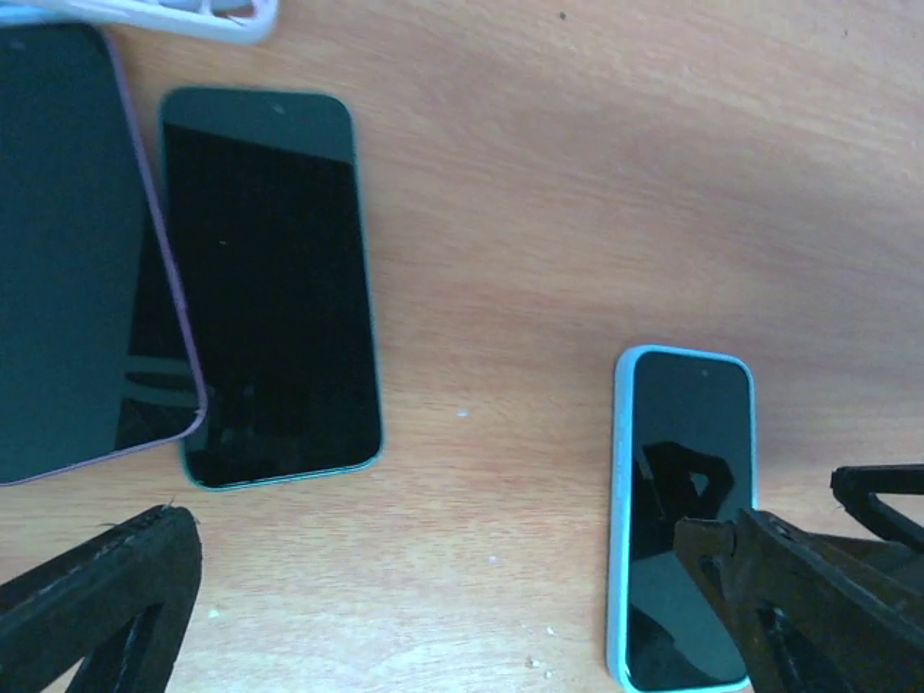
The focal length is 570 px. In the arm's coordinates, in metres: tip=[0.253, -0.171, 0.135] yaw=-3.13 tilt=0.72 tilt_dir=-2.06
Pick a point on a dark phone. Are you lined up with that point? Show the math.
Dark phone: at (101, 381)
Going straight down, the gripper lands at: (330, 483)
Offset right in the picture ≈ -0.077 m
Offset up in the picture ≈ 0.034 m
Picture right, in the arm's axes = (cos(yaw), sin(yaw)) = (cos(-3.13), sin(-3.13)) = (-1.000, -0.012)
Picture up, in the arm's axes = (-sin(yaw), cos(yaw)) = (0.012, -1.000)
Move = offset right · picture right + offset up · picture up = -0.077 · (-1.000, -0.012) + 0.034 · (0.012, -1.000) = (0.077, -0.033) m
Goal = tip + move = (0.253, -0.171) + (0.077, -0.033) = (0.330, -0.204) m
Length of the move = √(0.077² + (-0.033)²) = 0.084 m
Lined up (within 0.02 m)? 0.084 ≥ 0.02, so no
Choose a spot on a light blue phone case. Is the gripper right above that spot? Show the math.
Light blue phone case: at (621, 501)
Going straight down, the gripper lands at: (330, 483)
Offset right in the picture ≈ 0.126 m
Offset up in the picture ≈ -0.009 m
Picture right, in the arm's axes = (cos(yaw), sin(yaw)) = (cos(-3.13), sin(-3.13)) = (-1.000, -0.012)
Picture up, in the arm's axes = (-sin(yaw), cos(yaw)) = (0.012, -1.000)
Move = offset right · picture right + offset up · picture up = 0.126 · (-1.000, -0.012) + (-0.009) · (0.012, -1.000) = (-0.126, 0.007) m
Goal = tip + move = (0.253, -0.171) + (-0.126, 0.007) = (0.127, -0.164) m
Length of the move = √((-0.126)² + 0.007²) = 0.126 m
Lined up (within 0.02 m)? 0.126 ≥ 0.02, so no
